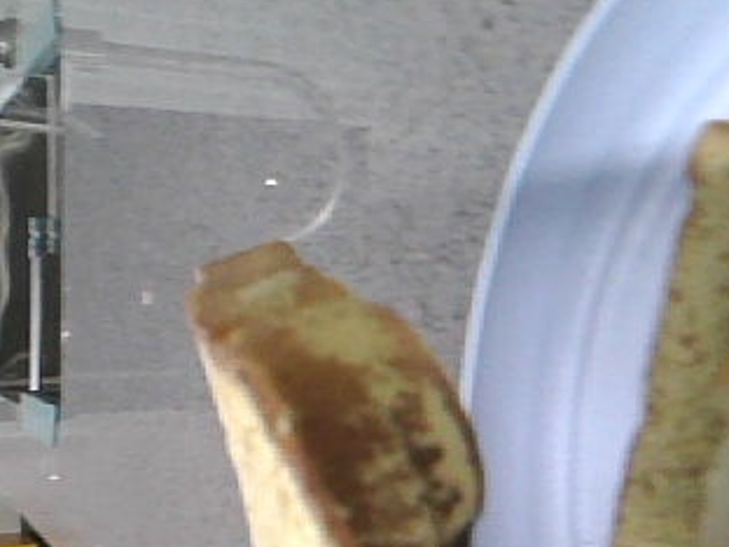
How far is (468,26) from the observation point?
0.331 m

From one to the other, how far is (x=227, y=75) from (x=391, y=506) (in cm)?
43.8

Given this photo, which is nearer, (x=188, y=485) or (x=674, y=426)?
(x=674, y=426)

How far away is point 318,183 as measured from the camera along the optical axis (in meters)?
0.424

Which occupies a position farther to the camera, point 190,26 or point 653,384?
point 190,26

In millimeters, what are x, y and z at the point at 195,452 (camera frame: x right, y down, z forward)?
(-83, 87, 557)

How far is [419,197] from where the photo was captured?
35.4 cm

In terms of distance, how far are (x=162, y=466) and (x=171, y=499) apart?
2.3cm

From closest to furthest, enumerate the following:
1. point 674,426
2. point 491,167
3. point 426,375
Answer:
point 426,375
point 674,426
point 491,167

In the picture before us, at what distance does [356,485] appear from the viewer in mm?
103

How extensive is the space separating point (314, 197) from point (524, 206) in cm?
18.5

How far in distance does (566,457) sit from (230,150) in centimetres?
29.4

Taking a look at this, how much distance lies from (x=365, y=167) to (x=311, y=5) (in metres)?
0.082

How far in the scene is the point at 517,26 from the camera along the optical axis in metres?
0.308

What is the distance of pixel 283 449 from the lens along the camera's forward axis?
0.341ft

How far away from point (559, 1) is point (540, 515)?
12.7 cm

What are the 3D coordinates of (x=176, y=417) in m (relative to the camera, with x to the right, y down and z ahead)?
(-0.097, 0.074, 0.588)

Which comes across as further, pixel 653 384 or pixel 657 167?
pixel 657 167

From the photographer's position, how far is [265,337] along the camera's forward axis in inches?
4.49

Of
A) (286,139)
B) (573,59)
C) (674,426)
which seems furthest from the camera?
(286,139)

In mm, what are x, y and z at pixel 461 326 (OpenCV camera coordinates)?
(28, 15, 329)

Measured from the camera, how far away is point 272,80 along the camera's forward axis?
18.61 inches

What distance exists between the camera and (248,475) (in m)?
0.116
